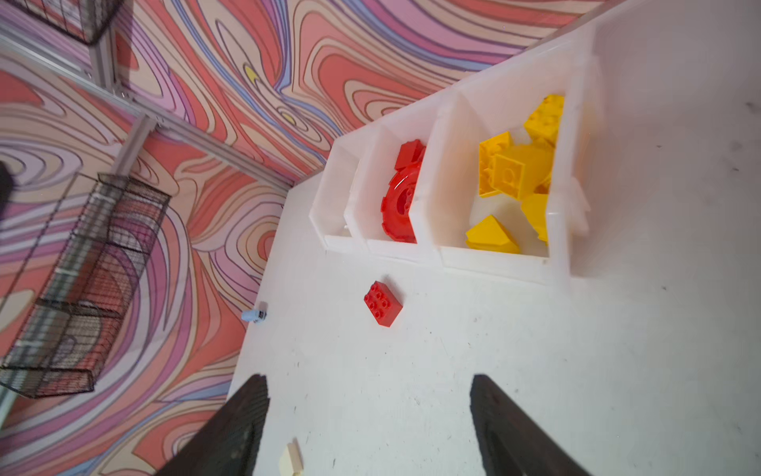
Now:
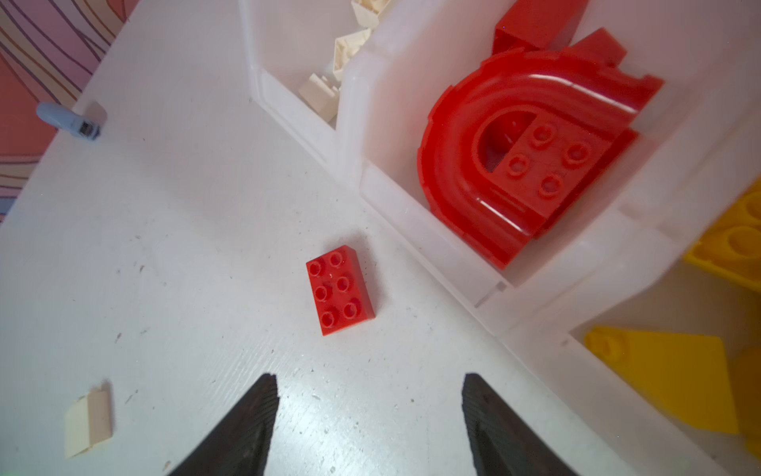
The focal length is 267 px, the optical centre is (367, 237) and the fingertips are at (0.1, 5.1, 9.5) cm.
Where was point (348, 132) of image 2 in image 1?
[355, 234]
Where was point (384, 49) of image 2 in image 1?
[352, 201]
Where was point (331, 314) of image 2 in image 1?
[378, 310]
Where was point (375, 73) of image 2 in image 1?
[352, 209]
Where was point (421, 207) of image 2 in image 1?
[387, 241]
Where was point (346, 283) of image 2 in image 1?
[380, 294]
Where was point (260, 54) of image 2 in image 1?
[322, 230]
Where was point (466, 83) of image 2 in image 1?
[387, 193]
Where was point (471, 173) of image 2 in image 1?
[400, 219]
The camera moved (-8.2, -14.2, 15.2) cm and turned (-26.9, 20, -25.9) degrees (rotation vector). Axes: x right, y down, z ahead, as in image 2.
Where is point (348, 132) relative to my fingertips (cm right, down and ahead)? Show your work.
In image 1: (355, 234)
Lens distortion: small, but non-square pixels can throw off triangulation
Depth ≈ 15.2 cm
Right of the camera ≈ -1.1 cm
Down from the camera ≈ -5.6 cm
Offset = (right, down, depth) - fingertips = (-1.1, -5.6, 15.2) - (0.1, 5.1, 9.5) = (-1.2, -10.7, 5.7) cm
Is that point where the fingertips would close? no
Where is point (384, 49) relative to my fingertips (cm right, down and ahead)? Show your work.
In image 1: (352, 201)
Lens distortion: small
With the camera's turn undone = (352, 201) rotated by (26.9, -20, 25.9) degrees = (298, 17)
Shift in x = 298 - 384 = -86 px
Pixels from centre = 298 - 367 = -69 px
Depth = (focal length * move right - pixels from centre * move ahead) / shift = (267 * (-8.2) - (-69) * 15.2) / (-86) = (-2189.4 - (-1048.8)) / (-86) = -1140.6 / (-86) = 13.3 cm
Right of the camera ≈ 0.9 cm
Down from the camera ≈ -8.8 cm
Offset = (right, down, depth) - fingertips = (0.9, -8.8, 13.3) - (0.1, 5.1, 9.5) = (0.8, -13.9, 3.8) cm
Is that point where the fingertips would close? no
